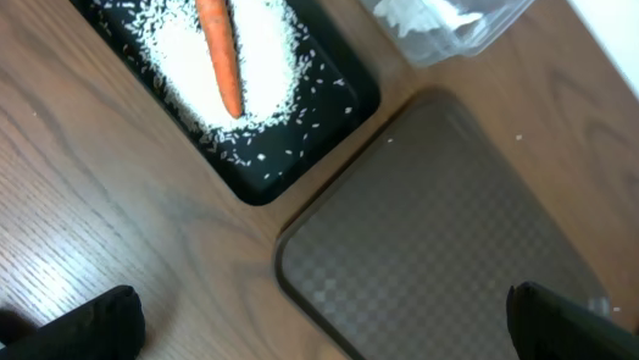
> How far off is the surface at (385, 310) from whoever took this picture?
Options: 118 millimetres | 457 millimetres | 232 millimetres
457 millimetres
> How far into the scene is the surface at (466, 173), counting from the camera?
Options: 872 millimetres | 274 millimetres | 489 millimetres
489 millimetres
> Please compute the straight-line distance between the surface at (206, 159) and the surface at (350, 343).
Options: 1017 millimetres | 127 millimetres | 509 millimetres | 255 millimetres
255 millimetres
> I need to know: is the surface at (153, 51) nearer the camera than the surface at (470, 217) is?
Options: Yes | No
Yes
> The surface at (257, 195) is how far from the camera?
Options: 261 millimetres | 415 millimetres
415 millimetres
